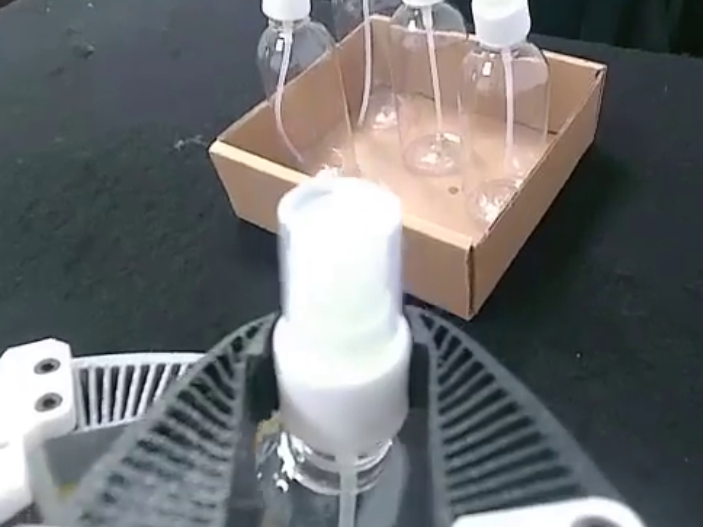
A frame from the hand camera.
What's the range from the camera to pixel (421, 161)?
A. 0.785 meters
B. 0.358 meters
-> B.
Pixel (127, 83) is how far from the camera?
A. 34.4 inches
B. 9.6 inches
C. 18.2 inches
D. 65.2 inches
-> C.
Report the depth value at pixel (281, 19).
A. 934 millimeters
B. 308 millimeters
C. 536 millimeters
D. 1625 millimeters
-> B.
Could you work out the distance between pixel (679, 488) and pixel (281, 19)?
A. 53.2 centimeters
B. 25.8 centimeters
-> B.
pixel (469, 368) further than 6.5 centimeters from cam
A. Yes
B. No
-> A.
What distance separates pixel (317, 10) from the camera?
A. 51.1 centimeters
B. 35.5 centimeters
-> A.
